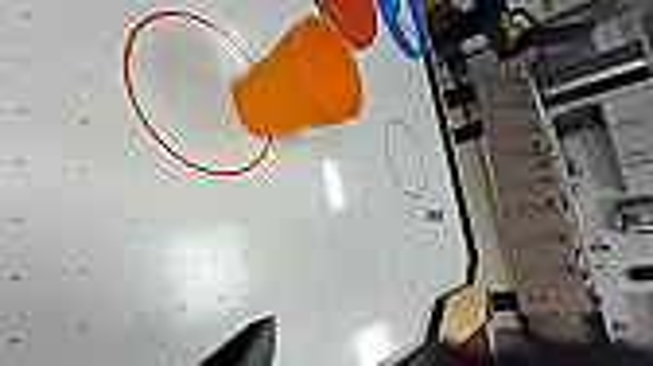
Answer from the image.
Tell me by how much pixel column 538, row 169 is farther from the camera than pixel column 161, row 56. Reply in plain English. 1488 mm.
Work out how much farther pixel column 371, row 227 lies from the camera than pixel column 309, row 142 does. Reply in plain English. Roughly 54 mm.
Guess how far pixel column 328, row 348 is from the lens. Reply in plain English. I'd estimate 295 mm.
Quick sanity check: pixel column 293, row 216 more than 400 mm out from the camera? Reply YES or NO. NO
